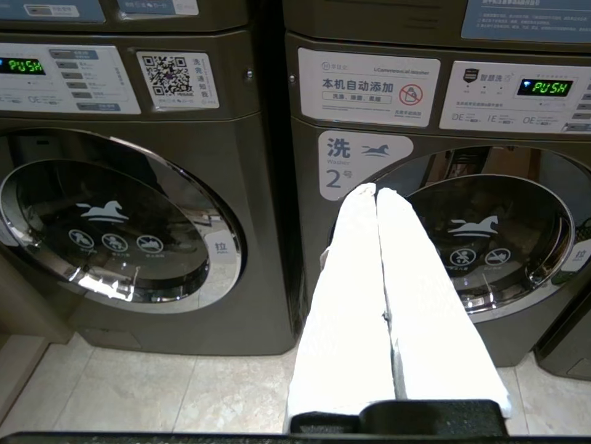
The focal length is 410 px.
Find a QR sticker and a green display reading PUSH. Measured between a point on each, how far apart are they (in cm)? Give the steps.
QR sticker: at (178, 71), depth: about 59.0 cm
Green display reading PUSH: at (8, 65), depth: about 58.5 cm
Difference across the image: about 24.2 cm
Depth difference = 59.0 - 58.5 = 0.5 cm
Total distance = sqrt(difference across the image^2 + depth difference^2) = sqrt(24.2^2 + 0.5^2) = 24.2 cm
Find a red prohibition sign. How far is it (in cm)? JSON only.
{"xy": [410, 94], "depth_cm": 58.5}
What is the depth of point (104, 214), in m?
0.83
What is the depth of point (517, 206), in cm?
76.6
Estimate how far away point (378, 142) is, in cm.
65.5
